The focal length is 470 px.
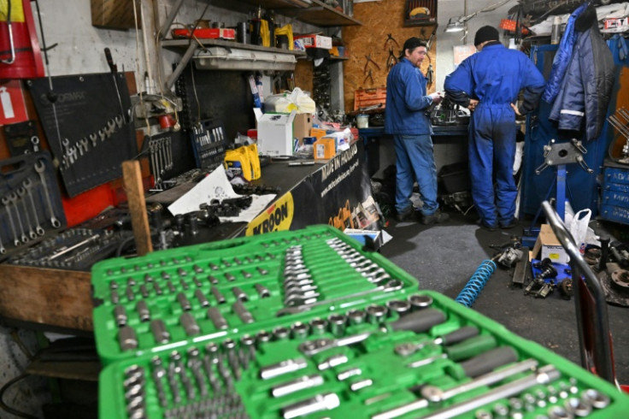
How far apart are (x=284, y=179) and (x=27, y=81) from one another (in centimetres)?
142

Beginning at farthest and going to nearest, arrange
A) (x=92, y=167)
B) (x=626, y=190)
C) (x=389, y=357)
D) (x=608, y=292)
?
(x=626, y=190) → (x=608, y=292) → (x=92, y=167) → (x=389, y=357)

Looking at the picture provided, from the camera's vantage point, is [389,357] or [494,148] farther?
[494,148]

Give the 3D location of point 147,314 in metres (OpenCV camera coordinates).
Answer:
(-0.31, 0.20, 0.89)

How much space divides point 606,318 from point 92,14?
2.25 m

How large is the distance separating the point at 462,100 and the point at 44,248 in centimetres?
371

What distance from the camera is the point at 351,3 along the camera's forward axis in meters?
5.55

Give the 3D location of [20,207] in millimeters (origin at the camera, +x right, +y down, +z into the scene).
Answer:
(-1045, -8, 1684)

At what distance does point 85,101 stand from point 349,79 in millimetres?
4357

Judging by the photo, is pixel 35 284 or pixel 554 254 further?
pixel 554 254

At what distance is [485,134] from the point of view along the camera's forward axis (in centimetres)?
418

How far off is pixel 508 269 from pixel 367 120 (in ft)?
7.98

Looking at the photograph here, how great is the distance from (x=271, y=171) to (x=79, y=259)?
169 cm

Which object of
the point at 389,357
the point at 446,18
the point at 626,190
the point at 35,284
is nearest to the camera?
the point at 389,357

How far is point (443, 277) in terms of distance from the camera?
11.0 ft

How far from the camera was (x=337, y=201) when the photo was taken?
367 centimetres

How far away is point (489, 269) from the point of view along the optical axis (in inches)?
126

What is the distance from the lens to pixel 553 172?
4.27 meters

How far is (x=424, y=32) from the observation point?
221 inches

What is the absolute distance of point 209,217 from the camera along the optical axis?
78.4 inches

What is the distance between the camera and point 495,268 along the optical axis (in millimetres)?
3316

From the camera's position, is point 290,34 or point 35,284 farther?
point 290,34

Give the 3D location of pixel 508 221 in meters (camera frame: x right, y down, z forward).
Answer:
(1.78, 0.11, 4.34)
